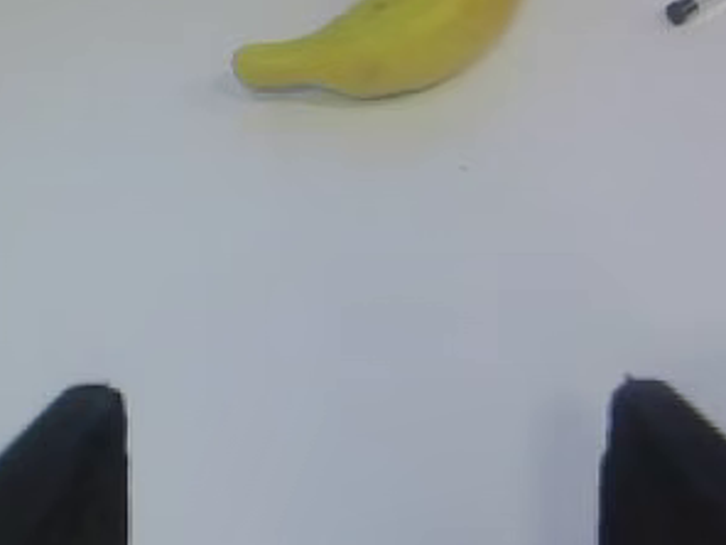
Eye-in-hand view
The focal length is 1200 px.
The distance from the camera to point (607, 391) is 0.368 m.
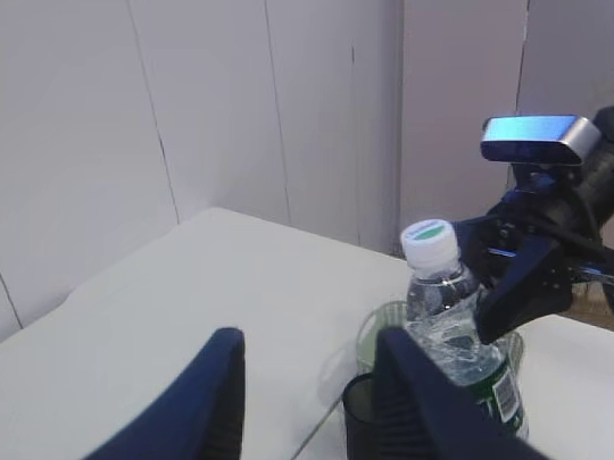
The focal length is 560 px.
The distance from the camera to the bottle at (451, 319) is 0.367 m.
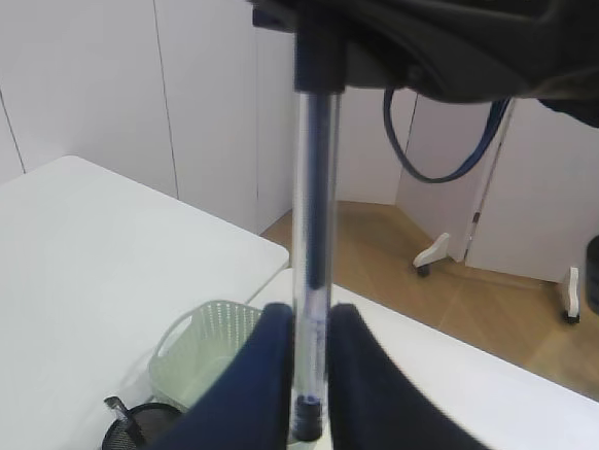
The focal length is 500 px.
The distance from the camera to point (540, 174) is 1.583 m.
